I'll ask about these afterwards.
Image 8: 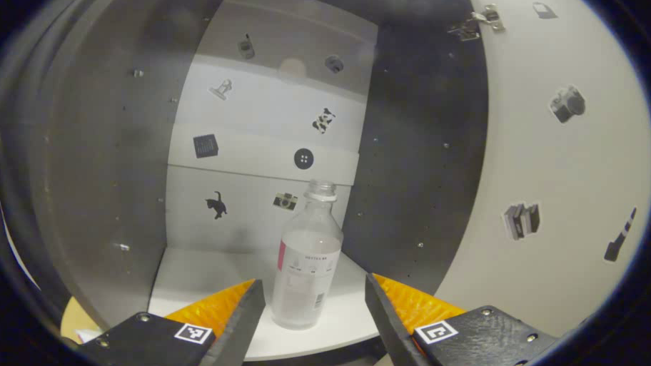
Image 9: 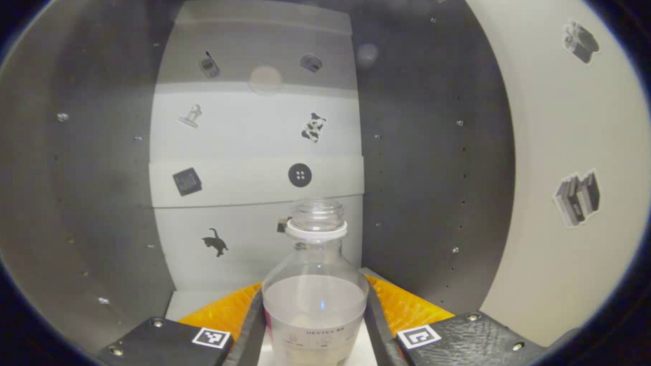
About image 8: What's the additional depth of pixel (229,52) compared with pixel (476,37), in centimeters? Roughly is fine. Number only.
12

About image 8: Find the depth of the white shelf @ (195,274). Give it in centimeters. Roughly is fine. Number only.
30

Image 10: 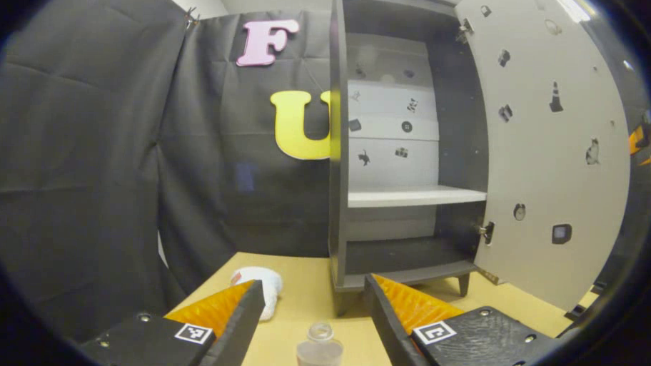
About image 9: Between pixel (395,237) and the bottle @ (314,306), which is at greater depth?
pixel (395,237)

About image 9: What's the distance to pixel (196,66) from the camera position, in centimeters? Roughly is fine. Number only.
30

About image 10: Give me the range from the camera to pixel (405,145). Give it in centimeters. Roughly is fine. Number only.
76

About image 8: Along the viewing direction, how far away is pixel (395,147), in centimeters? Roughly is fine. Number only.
40

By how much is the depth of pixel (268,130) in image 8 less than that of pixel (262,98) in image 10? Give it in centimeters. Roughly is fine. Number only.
49

